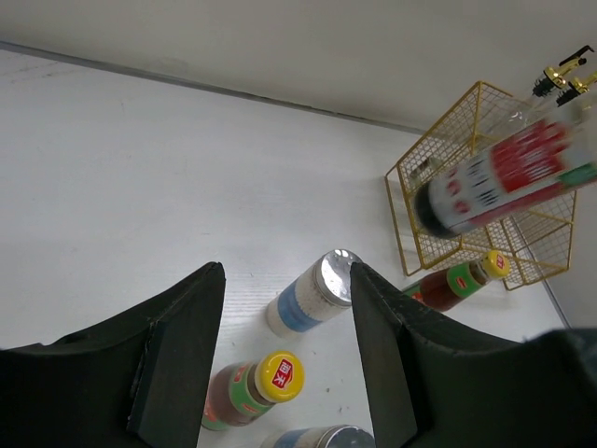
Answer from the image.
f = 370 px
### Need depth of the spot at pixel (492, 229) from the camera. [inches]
approx. 30.4 in

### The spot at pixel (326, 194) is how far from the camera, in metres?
approx. 0.612 m

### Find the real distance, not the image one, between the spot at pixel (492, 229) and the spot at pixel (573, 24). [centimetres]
approx. 41.5 cm

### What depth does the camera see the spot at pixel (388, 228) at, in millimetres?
approx. 636 mm

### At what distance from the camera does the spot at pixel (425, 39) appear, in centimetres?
approx. 64.9 cm

